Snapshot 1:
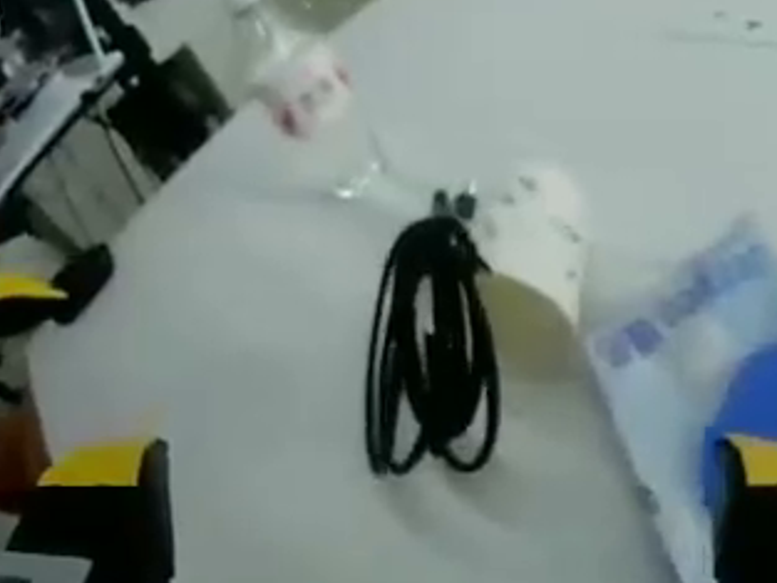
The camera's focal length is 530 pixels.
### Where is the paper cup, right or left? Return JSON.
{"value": "right"}

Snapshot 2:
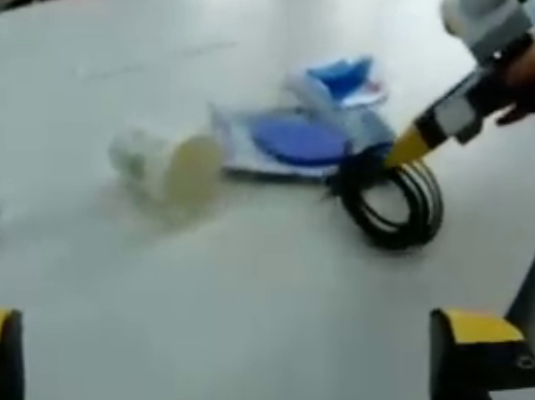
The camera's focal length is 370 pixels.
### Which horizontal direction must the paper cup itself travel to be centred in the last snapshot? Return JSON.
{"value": "right"}

